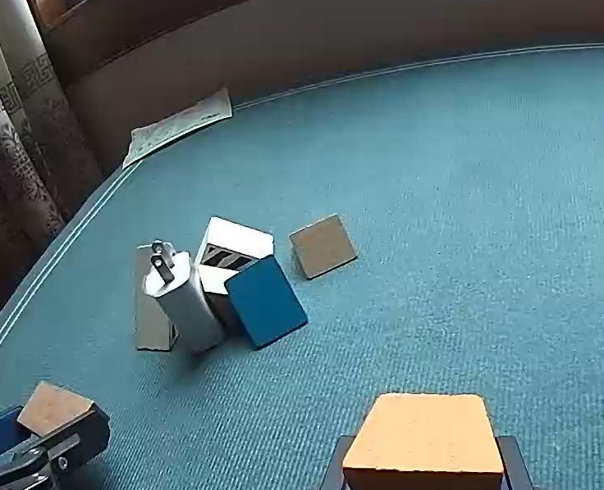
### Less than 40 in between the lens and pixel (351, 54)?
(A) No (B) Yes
B

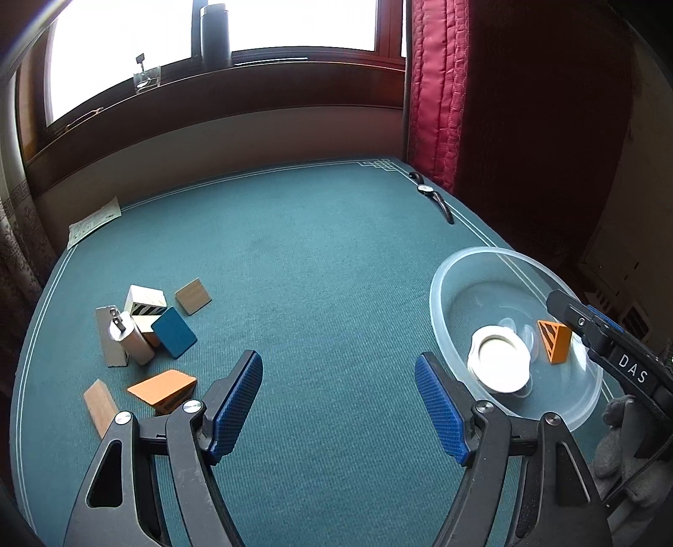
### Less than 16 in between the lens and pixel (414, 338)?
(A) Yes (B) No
A

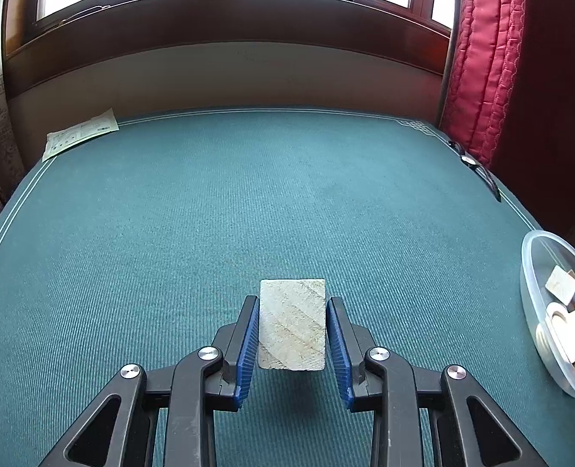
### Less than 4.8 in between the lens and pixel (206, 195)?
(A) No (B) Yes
A

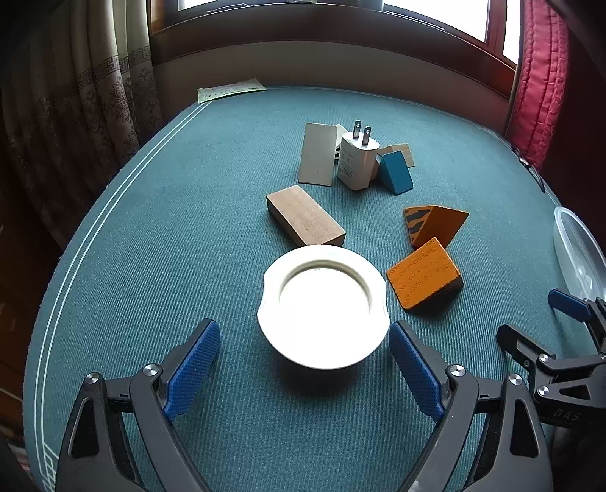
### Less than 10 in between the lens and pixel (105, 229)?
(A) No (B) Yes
B

